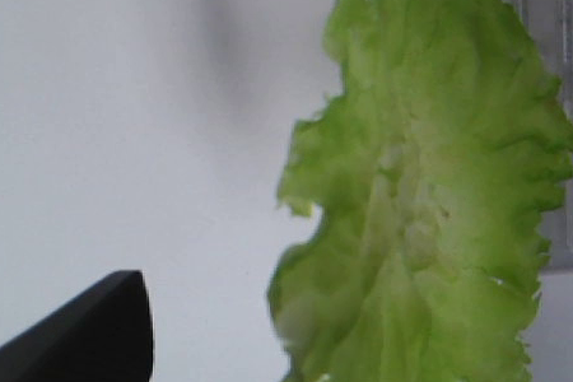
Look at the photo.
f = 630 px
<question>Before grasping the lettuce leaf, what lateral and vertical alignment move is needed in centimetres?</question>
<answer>Right by 1.7 cm and up by 1.5 cm.</answer>
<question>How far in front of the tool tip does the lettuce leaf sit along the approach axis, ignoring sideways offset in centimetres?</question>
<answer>3.7 cm.</answer>
